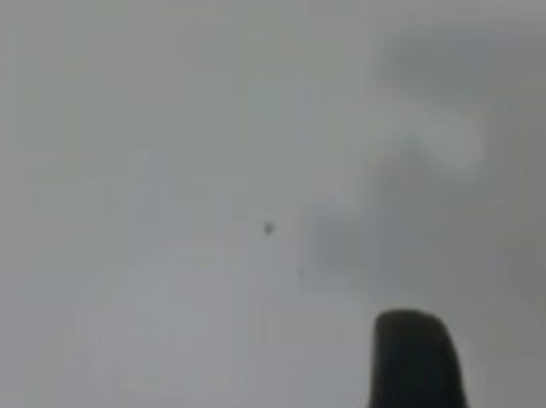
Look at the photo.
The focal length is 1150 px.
**Depth estimate for the spot at pixel (315,371), please.**
0.473 meters

**Depth estimate for the spot at pixel (360,367), please.**
0.467 meters

**Depth estimate for the spot at pixel (38,328), please.**
0.506 meters

**Depth estimate for the spot at pixel (168,262), please.**
0.485 meters

